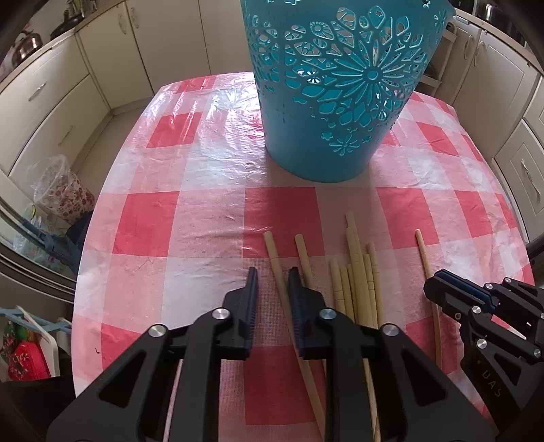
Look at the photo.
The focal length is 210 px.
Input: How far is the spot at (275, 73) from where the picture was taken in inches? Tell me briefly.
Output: Roughly 3.7 inches from the viewpoint.
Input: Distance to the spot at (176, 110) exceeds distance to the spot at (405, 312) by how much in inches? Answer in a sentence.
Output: The gap is 3.9 inches.
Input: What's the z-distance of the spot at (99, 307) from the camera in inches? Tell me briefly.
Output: Around 4.3 inches.
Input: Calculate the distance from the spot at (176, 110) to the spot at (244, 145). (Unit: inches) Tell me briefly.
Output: Close to 4.5 inches.
